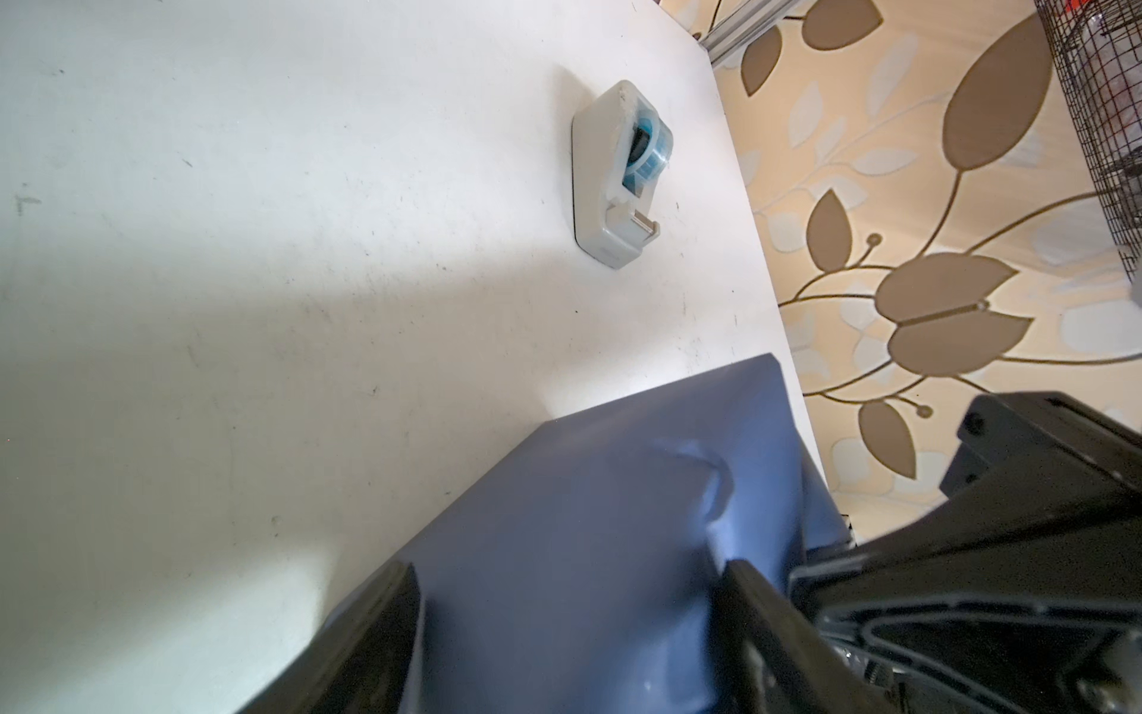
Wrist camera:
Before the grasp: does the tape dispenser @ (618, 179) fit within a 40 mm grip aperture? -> No
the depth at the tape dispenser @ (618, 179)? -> 27.7 cm
